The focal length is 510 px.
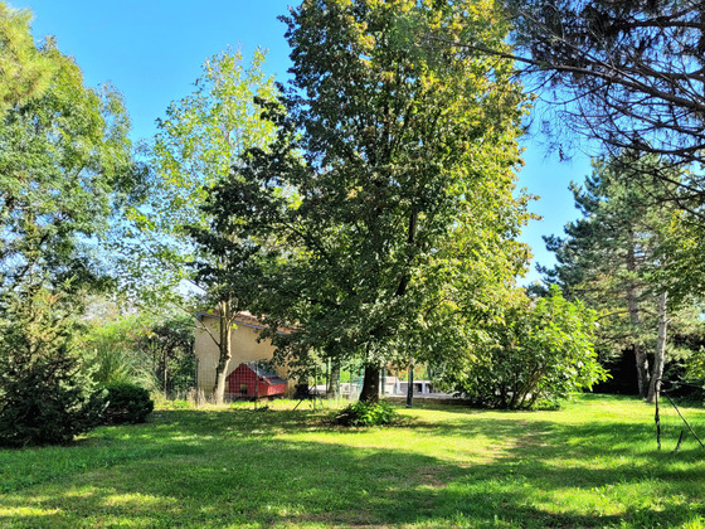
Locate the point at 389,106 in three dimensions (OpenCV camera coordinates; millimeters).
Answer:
(830, -3452, 11000)

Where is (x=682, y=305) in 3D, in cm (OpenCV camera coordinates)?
(699, 86, 1015)

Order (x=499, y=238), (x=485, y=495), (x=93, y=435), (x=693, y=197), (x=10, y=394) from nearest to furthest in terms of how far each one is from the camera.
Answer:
(x=693, y=197)
(x=485, y=495)
(x=10, y=394)
(x=93, y=435)
(x=499, y=238)

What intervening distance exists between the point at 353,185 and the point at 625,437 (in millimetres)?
6940

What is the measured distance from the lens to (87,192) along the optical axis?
1788 cm

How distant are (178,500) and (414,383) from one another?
21.3 meters

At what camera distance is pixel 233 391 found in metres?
22.8

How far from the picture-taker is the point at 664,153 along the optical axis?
13.9ft

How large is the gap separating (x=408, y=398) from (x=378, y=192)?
9018 millimetres

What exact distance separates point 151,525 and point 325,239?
8325 millimetres

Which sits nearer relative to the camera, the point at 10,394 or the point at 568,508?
the point at 568,508

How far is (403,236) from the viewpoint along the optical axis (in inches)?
423

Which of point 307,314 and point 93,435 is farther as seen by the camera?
point 307,314

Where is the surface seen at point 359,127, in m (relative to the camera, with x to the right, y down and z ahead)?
(0.17, -3.03, 11.23)

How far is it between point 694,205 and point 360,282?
6.51 meters

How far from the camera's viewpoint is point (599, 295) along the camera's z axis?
86.9 feet

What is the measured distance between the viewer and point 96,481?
5.80 meters

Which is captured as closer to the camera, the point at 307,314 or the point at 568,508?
the point at 568,508

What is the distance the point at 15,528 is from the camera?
4.18m

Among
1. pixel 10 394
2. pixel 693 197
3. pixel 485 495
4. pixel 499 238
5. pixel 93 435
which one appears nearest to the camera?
pixel 693 197

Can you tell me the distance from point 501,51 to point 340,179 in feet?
20.0

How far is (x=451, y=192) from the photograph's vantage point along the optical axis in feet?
33.6

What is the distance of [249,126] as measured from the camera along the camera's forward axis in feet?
61.3
